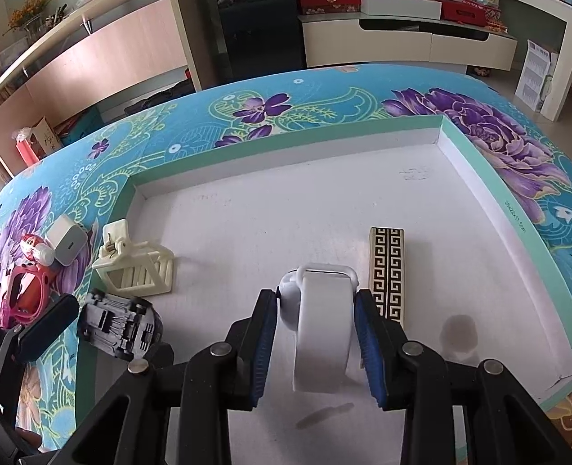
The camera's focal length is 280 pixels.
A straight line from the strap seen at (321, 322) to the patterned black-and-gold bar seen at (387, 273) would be 0.064 m long.
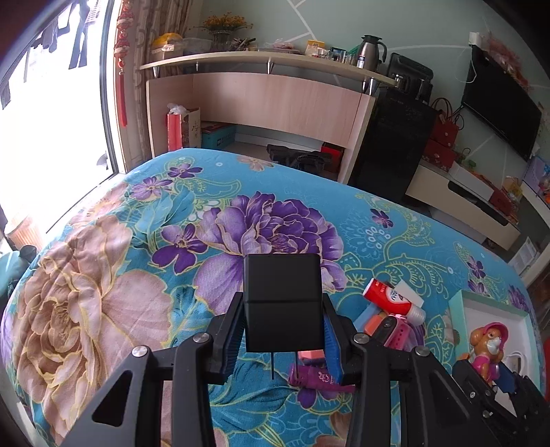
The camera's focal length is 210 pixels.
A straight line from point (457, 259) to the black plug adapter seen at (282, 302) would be 0.380 m long.
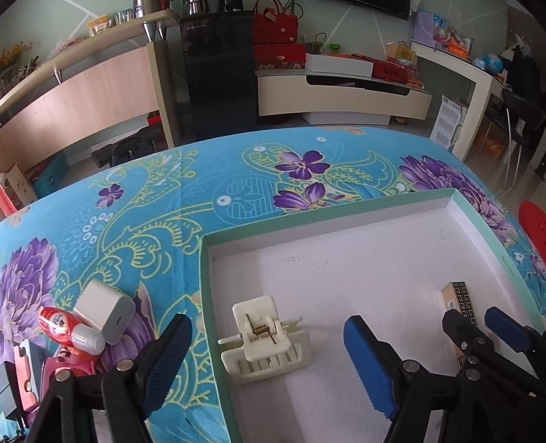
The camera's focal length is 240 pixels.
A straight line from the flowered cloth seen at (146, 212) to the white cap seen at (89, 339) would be 0.150 m long.
